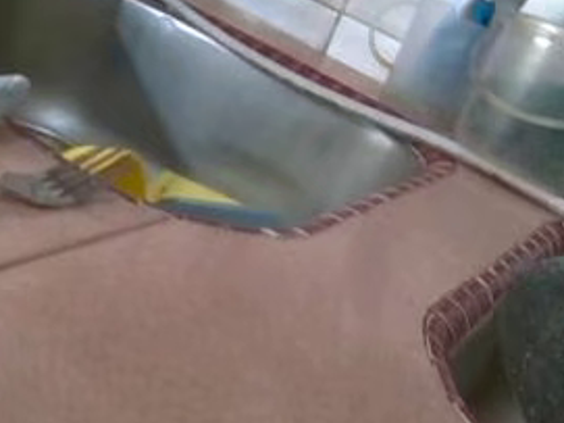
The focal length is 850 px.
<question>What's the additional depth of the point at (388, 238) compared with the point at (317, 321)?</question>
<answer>About 4.0 inches</answer>
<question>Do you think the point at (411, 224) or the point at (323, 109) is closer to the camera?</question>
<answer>The point at (411, 224)</answer>
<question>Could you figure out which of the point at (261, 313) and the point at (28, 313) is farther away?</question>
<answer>The point at (261, 313)</answer>
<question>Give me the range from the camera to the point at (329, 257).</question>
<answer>About 14.7 inches</answer>
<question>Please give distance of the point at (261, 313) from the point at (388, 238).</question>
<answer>About 5.0 inches</answer>
